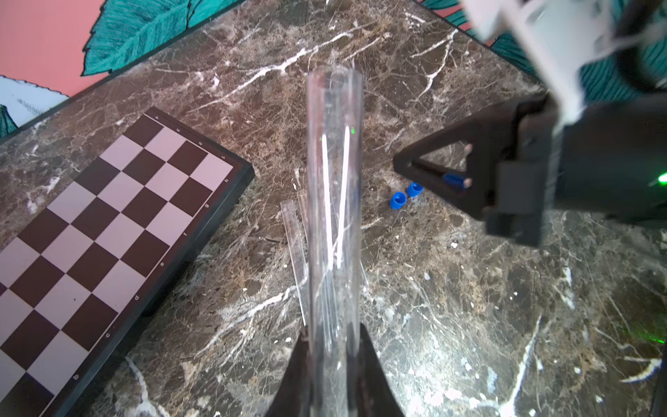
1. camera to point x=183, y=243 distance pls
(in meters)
Looks like 0.229 m.
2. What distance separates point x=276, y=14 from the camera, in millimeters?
394 mm from the camera.
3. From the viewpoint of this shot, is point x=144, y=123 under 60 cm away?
Yes
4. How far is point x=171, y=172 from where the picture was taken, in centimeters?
25.3 cm, roughly.
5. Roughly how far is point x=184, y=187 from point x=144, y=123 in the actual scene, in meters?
Roughly 0.095 m in a straight line.
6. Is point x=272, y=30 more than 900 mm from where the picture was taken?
No
